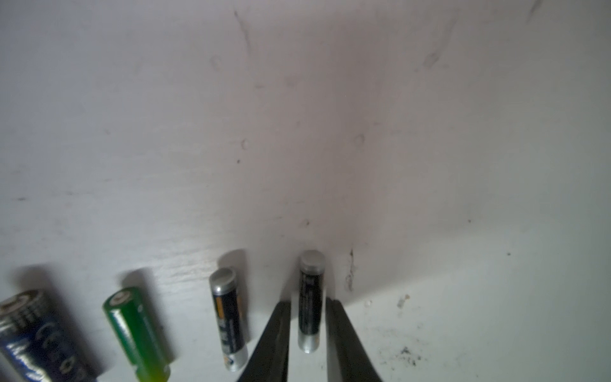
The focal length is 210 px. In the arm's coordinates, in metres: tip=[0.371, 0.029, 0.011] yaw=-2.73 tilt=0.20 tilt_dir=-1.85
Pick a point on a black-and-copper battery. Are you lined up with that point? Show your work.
Black-and-copper battery: pixel (223, 279)
Where the gripper would land: (306, 311)
Gap right in the image ≈ -0.031 m
Gap up in the image ≈ 0.024 m
Image right, in the arm's axes = (cos(yaw), sin(yaw)) = (cos(-2.73), sin(-2.73)) = (-0.916, -0.400)
Image up, in the arm's axes = (-sin(yaw), cos(yaw)) = (0.400, -0.916)
Move = gap right × image right + gap up × image up = -0.031 × (-0.916, -0.400) + 0.024 × (0.400, -0.916) = (0.038, -0.010) m
New position = tip + move = (0.371, 0.029) + (0.038, -0.010) = (0.409, 0.019) m
Length of the move = √(0.038² + (-0.010)²) = 0.039 m
Lined up (within 0.02 m)? 0.039 ≥ 0.02, so no
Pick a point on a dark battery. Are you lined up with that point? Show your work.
Dark battery: pixel (312, 259)
Where the gripper would land: (306, 311)
Gap right in the image ≈ 0.003 m
Gap up in the image ≈ 0.028 m
Image right, in the arm's axes = (cos(yaw), sin(yaw)) = (cos(-2.73), sin(-2.73)) = (-0.916, -0.400)
Image up, in the arm's axes = (-sin(yaw), cos(yaw)) = (0.400, -0.916)
Move = gap right × image right + gap up × image up = 0.003 × (-0.916, -0.400) + 0.028 × (0.400, -0.916) = (0.008, -0.027) m
New position = tip + move = (0.371, 0.029) + (0.008, -0.027) = (0.379, 0.002) m
Length of the move = √(0.008² + (-0.027)²) = 0.028 m
Lined up (within 0.02 m)? 0.028 ≥ 0.02, so no
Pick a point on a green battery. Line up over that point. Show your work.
Green battery: pixel (124, 307)
Where the gripper would land: (306, 311)
Gap right in the image ≈ -0.064 m
Gap up in the image ≈ 0.019 m
Image right, in the arm's axes = (cos(yaw), sin(yaw)) = (cos(-2.73), sin(-2.73)) = (-0.916, -0.400)
Image up, in the arm's axes = (-sin(yaw), cos(yaw)) = (0.400, -0.916)
Move = gap right × image right + gap up × image up = -0.064 × (-0.916, -0.400) + 0.019 × (0.400, -0.916) = (0.066, 0.008) m
New position = tip + move = (0.371, 0.029) + (0.066, 0.008) = (0.437, 0.037) m
Length of the move = √(0.066² + 0.008²) = 0.066 m
Lined up to begin with (within 0.02 m)? 0.066 ≥ 0.02, so no
